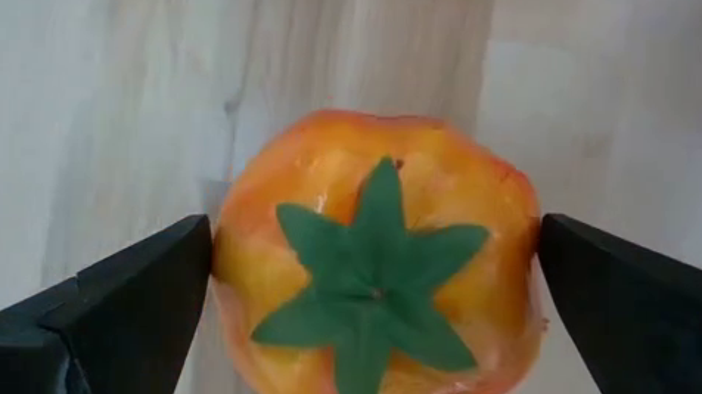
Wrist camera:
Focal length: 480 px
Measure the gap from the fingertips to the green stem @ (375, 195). 2.0cm
